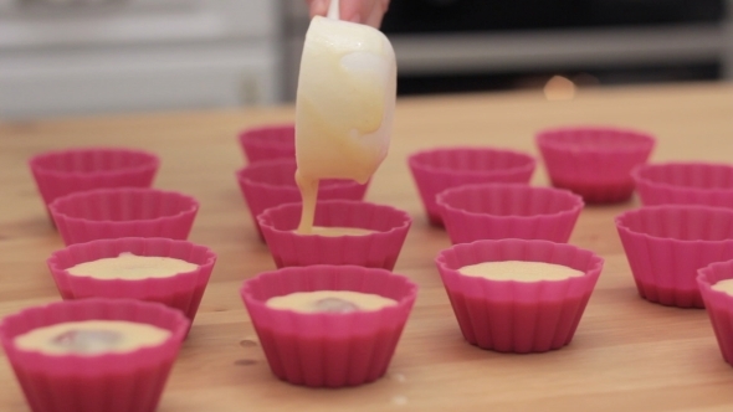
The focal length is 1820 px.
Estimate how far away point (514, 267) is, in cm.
82.6
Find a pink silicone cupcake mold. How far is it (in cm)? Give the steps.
Pixel: (328, 330)
Endpoints: (252, 323), (404, 325)
Size in the image = √((404 - 252)² + (325 - 323)²) = 152 px
Physical size ≈ 6.1 cm
Depth = focal length × physical size / size in the image = 1820 × 6.1 / 152 = 73.0 cm
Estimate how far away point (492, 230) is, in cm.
88.8
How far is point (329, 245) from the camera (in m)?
0.845
